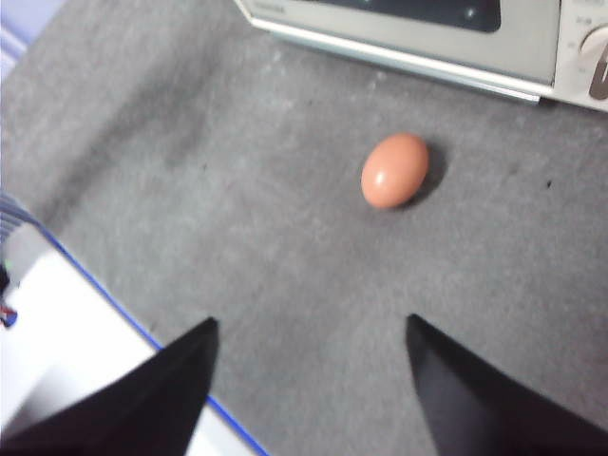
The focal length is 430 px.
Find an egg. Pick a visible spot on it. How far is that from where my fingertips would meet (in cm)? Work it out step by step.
Where the fingertips would meet: at (314, 329), depth: about 12.3 cm
Egg: at (395, 168), depth: about 30.0 cm
Forward = object depth - fingertip depth = 30.0 - 12.3 = 17.7 cm
Right of the fingertips: about 5.8 cm
Down from the fingertips: about -7.0 cm
Straight-line distance = sqrt(forward^2 + right^2 + down^2) = sqrt(17.7^2 + 5.8^2 + (-7.0)^2) = 19.9 cm
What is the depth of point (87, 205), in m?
0.476
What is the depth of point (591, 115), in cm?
29.4
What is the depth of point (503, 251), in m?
0.284
